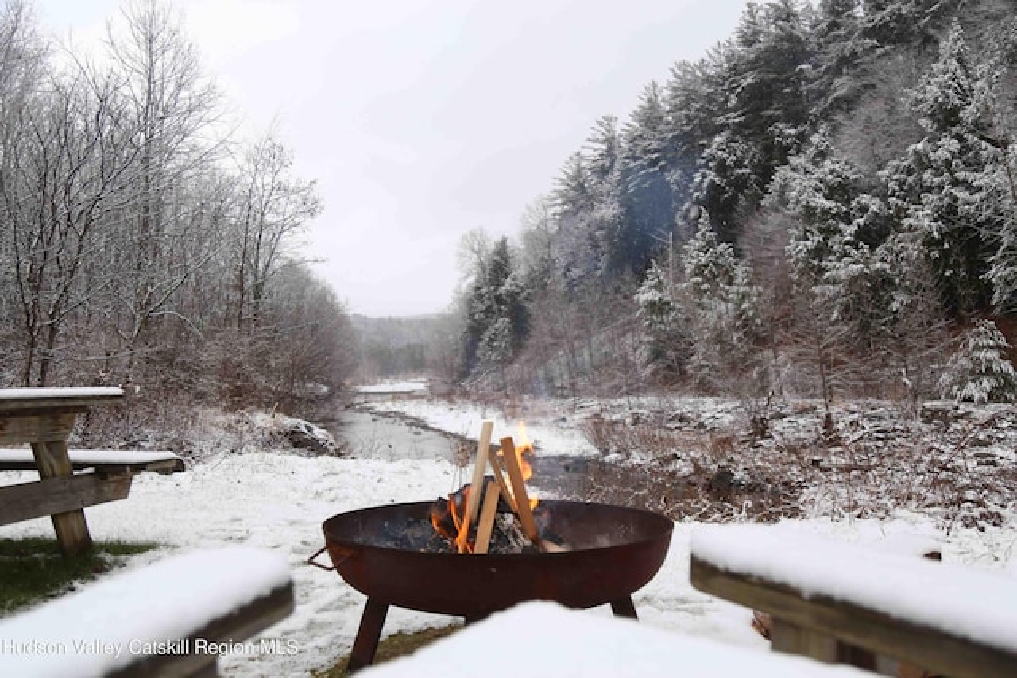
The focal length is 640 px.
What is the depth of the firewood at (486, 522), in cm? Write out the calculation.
Edges: (494, 481), (479, 553)
True span ≈ 34.6 cm
Apparent span = √((494 − 479)² + (553 − 481)²) = 74 px
Depth = focal length × true span / apparent span = 640 × 34.6 / 74 = 299.2 cm
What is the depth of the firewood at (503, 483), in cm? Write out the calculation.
Edges: (492, 444), (513, 512)
True span ≈ 34.4 cm
Apparent span = √((513 − 492)² + (512 − 444)²) = 71 px
Depth = focal length × true span / apparent span = 640 × 34.4 / 71 = 310.1 cm
